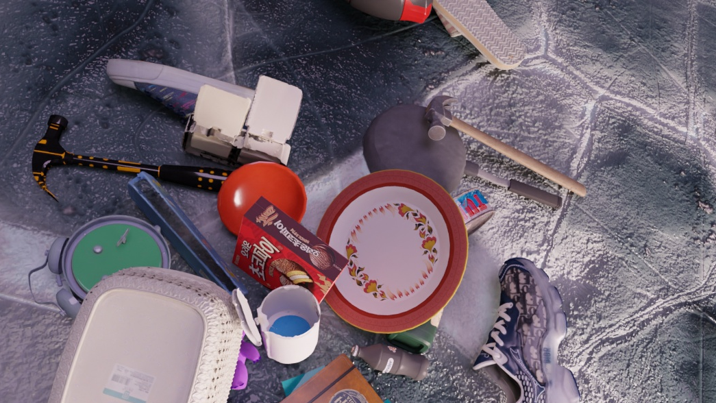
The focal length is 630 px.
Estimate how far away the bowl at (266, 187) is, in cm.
88.0
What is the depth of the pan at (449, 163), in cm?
104.3
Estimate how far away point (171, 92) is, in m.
0.883
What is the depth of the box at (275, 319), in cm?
78.2
